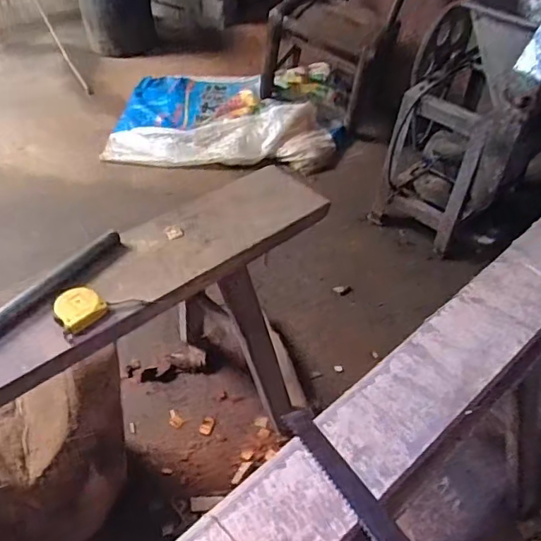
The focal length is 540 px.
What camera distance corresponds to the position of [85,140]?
6.422 ft

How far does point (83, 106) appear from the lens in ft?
6.857

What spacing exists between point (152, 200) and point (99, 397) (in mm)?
959

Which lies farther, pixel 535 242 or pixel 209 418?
pixel 209 418

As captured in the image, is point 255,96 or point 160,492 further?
point 255,96

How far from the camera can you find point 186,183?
1732 millimetres

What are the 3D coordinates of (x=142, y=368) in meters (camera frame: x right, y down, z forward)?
(-0.294, 0.225, 1.230)

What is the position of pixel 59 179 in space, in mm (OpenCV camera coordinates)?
(-684, -291, 1795)

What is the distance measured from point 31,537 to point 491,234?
53.48 inches

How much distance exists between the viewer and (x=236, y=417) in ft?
3.812

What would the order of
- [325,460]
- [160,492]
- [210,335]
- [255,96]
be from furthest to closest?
[255,96], [210,335], [160,492], [325,460]

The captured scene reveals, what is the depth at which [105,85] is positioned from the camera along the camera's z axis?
2178 millimetres

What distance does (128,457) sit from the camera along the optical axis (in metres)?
1.047

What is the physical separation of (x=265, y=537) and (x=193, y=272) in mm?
405

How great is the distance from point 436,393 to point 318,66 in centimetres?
172.3

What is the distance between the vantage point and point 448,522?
0.989 metres

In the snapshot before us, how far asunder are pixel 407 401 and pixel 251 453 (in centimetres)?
58.5

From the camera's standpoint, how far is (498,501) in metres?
1.009

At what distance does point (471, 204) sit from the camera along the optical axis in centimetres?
142.2

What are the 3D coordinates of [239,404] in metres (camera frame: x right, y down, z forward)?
(-0.070, 0.298, 1.187)

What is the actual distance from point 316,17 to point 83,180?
1030mm

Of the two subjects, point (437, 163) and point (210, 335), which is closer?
point (210, 335)

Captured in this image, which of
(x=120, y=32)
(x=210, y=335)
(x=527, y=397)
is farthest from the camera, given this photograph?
(x=120, y=32)
